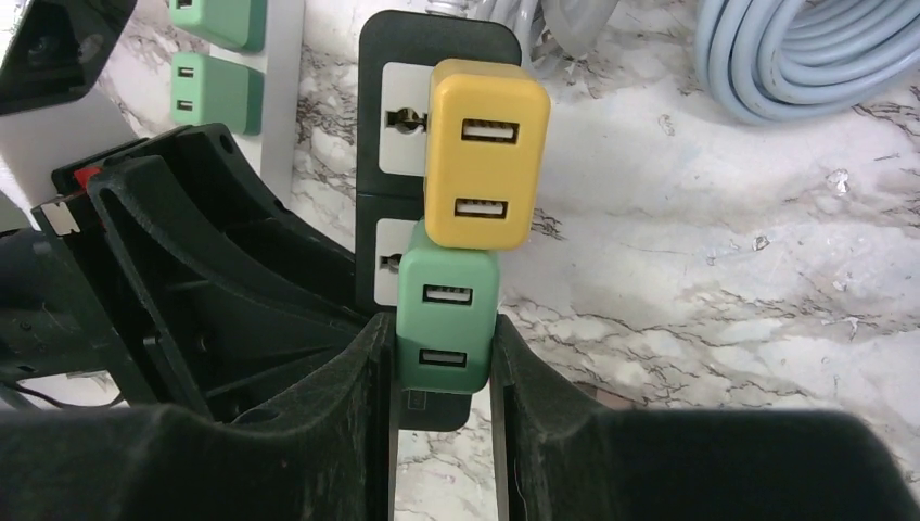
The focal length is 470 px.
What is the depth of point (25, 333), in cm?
15.4
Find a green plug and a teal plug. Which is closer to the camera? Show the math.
Green plug: pixel (225, 22), depth ≈ 26.7 cm
Teal plug: pixel (448, 277), depth ≈ 12.0 cm
Comparison: 12.0 < 26.7
Closer to the camera: teal plug
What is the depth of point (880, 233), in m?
0.227
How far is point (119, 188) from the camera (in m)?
0.125
